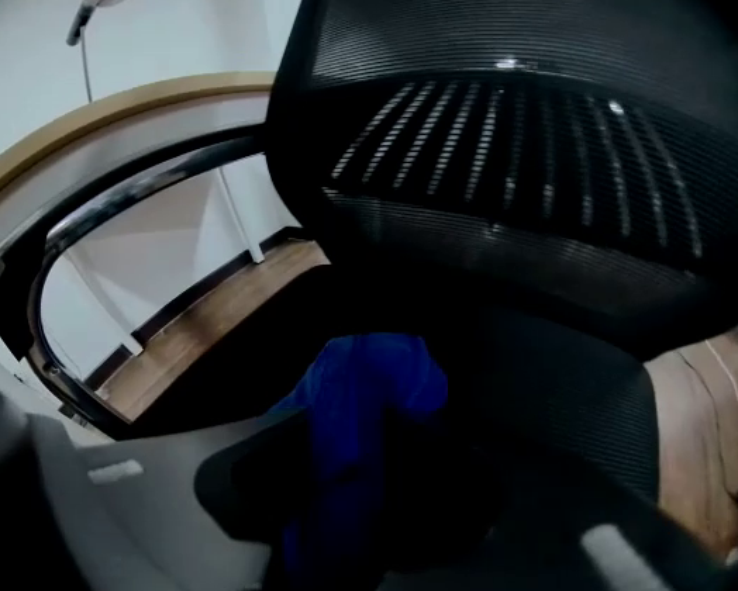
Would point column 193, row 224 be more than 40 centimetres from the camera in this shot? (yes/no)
Yes

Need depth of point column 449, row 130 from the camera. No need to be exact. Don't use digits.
Fourteen centimetres

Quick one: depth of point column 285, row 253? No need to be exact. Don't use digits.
One hundred thirty-seven centimetres

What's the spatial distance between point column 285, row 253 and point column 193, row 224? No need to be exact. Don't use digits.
Sixty centimetres

